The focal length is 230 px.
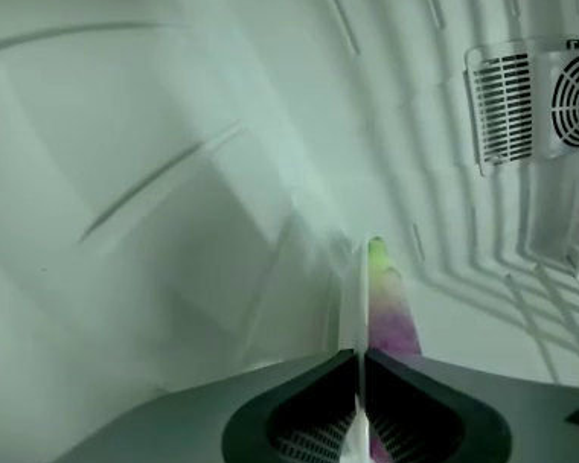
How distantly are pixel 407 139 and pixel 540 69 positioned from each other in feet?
0.393

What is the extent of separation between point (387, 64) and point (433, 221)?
0.148 meters

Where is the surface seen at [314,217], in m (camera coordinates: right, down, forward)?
(0.022, -0.013, 0.204)

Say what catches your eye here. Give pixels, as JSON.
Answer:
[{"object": "round fan vent", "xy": [564, 102]}]

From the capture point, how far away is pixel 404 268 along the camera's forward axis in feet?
0.800

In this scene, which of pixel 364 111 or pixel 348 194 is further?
pixel 348 194

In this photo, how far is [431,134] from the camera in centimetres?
14.6

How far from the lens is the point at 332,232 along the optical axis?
0.716ft

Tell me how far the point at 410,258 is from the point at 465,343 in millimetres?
110

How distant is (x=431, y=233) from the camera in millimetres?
204

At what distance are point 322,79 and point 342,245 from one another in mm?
149

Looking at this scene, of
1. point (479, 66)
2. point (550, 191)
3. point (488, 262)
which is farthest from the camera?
point (488, 262)

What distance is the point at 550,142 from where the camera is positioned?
0.345ft

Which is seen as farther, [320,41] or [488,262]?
[488,262]

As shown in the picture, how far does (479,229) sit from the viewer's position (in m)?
0.184

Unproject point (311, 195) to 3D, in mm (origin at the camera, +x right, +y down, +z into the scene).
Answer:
(19, -32, 201)

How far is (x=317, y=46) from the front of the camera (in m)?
0.132

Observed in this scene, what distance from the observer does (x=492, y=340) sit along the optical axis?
153 mm
